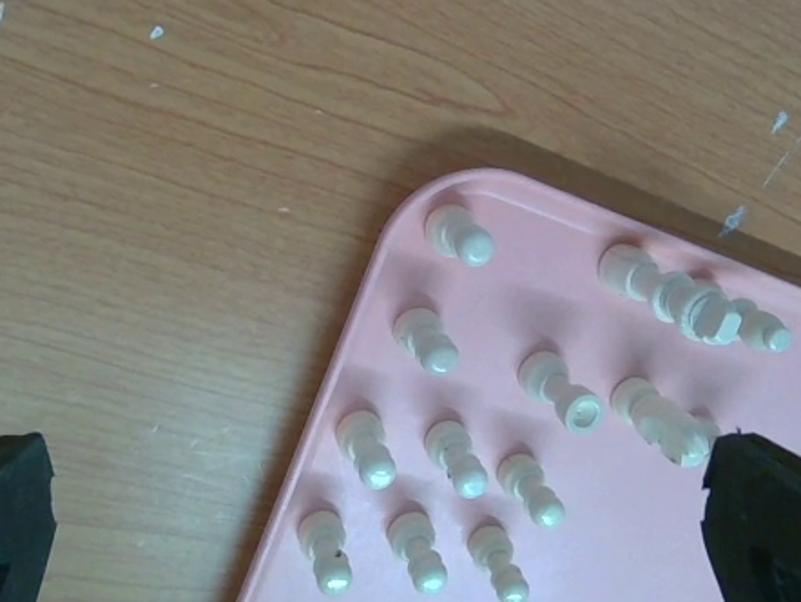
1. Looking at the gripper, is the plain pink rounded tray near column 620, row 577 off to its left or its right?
Right.
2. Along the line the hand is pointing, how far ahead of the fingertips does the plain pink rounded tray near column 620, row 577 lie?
12.3 cm.
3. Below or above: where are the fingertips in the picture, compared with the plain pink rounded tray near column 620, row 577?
Above.
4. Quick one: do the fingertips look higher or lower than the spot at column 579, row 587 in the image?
Higher.
